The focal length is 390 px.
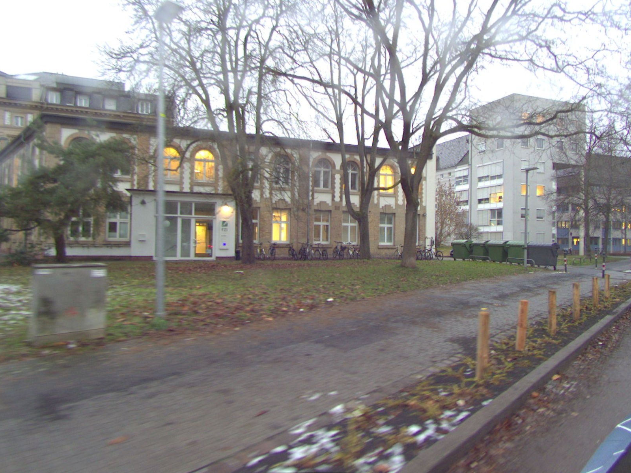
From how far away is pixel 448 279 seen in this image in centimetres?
1207

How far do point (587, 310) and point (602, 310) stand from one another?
1.65ft

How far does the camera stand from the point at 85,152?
15.9 metres

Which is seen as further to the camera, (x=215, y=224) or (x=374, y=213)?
(x=374, y=213)

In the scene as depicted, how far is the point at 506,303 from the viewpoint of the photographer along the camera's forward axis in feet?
26.7

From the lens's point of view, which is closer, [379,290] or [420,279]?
[379,290]

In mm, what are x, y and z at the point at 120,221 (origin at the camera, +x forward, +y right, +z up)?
(23214, -11525, 837)

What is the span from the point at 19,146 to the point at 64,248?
1518 centimetres

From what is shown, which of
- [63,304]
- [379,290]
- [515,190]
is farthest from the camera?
[515,190]

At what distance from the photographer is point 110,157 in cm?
1620

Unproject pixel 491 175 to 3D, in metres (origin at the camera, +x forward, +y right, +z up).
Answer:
(53.85, 24.31, 8.06)

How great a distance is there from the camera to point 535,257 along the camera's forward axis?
20.9 metres

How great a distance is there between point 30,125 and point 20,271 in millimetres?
6639

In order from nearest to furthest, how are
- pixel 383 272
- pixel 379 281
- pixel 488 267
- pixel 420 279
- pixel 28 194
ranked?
pixel 379 281
pixel 420 279
pixel 383 272
pixel 28 194
pixel 488 267

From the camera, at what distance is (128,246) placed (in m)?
21.4

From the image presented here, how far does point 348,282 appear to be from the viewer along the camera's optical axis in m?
10.9

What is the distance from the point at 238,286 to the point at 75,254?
15197 millimetres

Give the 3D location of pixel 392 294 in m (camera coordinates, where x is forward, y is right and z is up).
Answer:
(9.19, 1.80, -1.31)

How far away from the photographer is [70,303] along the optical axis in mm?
4980

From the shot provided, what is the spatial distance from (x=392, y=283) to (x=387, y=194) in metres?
18.4

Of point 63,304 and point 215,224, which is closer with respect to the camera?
point 63,304

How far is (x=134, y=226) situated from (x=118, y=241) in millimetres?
2282

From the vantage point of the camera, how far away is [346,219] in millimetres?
28097
